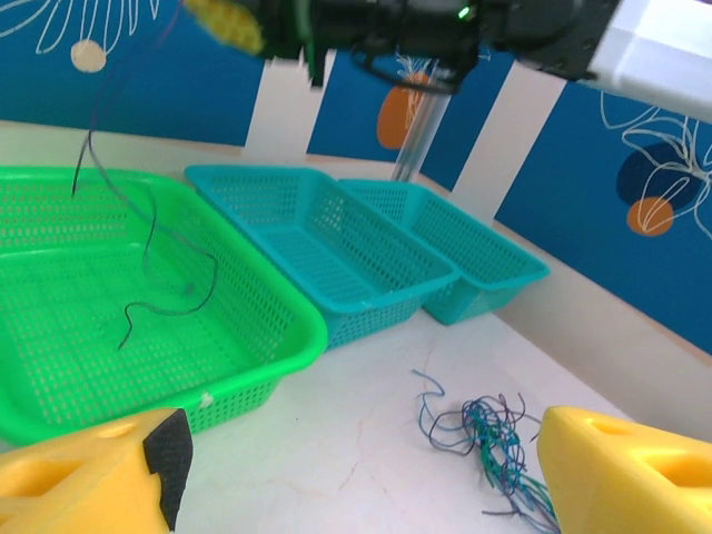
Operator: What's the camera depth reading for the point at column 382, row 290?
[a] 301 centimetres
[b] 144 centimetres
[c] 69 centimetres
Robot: c
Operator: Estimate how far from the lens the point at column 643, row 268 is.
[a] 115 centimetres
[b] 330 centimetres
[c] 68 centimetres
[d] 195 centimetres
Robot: c
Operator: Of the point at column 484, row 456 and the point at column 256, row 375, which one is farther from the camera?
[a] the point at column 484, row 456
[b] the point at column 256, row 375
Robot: a
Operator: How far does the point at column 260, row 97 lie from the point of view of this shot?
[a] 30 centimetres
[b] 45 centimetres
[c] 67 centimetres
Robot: c
